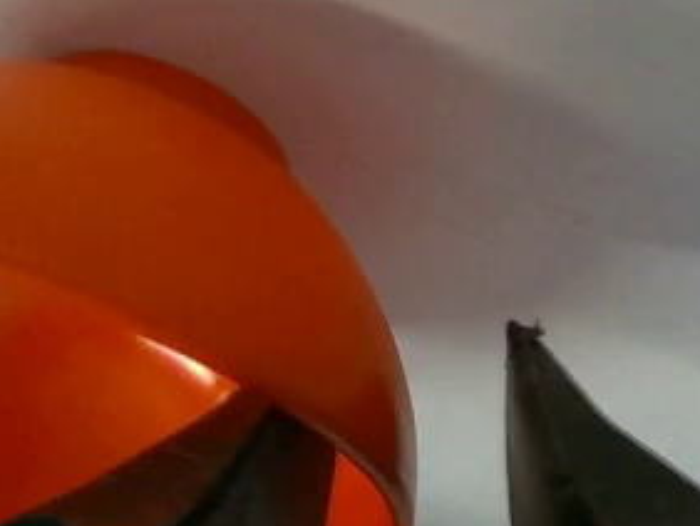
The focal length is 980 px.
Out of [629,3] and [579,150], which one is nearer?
[629,3]

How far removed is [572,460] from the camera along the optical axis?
91 millimetres

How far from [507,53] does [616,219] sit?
38 millimetres

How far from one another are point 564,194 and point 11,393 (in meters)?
0.110

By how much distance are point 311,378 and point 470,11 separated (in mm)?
52

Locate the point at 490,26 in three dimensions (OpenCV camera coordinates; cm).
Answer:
(1.9, -3.1, 12.6)

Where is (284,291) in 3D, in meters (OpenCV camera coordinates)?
(-0.007, 0.003, 0.114)

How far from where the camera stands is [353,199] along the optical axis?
16.9 cm

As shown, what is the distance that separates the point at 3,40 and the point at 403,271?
0.078 metres

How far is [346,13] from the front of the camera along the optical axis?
132 mm

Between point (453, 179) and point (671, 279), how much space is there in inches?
1.64

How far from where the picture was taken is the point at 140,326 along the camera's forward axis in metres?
0.102

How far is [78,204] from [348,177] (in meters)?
0.066

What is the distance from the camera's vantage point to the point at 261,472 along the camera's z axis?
9.6 centimetres

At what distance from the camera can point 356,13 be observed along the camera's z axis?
0.433ft

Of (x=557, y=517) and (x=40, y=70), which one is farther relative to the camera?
(x=40, y=70)

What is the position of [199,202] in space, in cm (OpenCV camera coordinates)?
(-1.7, -0.7, 11.2)

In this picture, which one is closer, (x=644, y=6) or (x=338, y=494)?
(x=644, y=6)

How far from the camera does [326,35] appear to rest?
13.7 centimetres

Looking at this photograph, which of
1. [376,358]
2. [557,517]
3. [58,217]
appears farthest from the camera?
[376,358]

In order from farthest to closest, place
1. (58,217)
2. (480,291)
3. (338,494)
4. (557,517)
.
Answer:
(480,291)
(338,494)
(58,217)
(557,517)

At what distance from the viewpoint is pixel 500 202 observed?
15.8 cm

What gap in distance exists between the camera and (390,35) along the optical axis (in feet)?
0.437
